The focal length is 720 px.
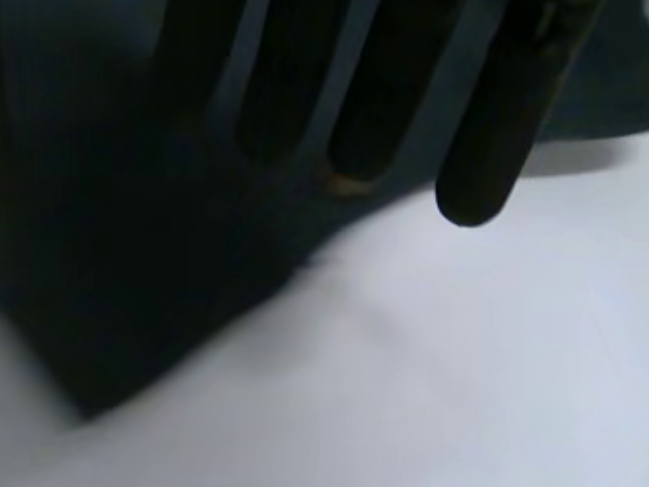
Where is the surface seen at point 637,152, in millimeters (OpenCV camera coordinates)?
(188, -55, 466)

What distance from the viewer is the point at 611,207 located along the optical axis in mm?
412

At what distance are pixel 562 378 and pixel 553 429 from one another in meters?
0.03

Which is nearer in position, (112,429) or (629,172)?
(112,429)

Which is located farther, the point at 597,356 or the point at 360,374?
the point at 597,356

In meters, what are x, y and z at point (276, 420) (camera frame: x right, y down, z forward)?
(-0.015, 0.054, 0.218)

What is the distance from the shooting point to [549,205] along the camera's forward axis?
1.221 ft

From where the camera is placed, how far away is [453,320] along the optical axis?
289 millimetres

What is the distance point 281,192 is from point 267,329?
0.171ft

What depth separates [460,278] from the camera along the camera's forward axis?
0.993 feet

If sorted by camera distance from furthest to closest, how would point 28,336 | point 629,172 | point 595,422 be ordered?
point 629,172 > point 595,422 > point 28,336

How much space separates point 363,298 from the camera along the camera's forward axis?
0.862 ft

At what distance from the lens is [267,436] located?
214 millimetres

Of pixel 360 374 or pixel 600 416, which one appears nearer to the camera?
pixel 360 374

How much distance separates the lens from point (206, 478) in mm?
197

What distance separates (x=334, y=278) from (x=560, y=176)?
18.4 cm

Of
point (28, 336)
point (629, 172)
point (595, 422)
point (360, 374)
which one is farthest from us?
point (629, 172)

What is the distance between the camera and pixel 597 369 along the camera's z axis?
337 mm

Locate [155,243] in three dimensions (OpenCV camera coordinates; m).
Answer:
(-0.051, 0.000, 0.214)

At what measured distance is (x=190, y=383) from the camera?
20.5 cm

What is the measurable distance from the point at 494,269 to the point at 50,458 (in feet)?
0.69

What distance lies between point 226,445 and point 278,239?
7.4cm

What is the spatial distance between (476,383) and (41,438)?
6.65 inches
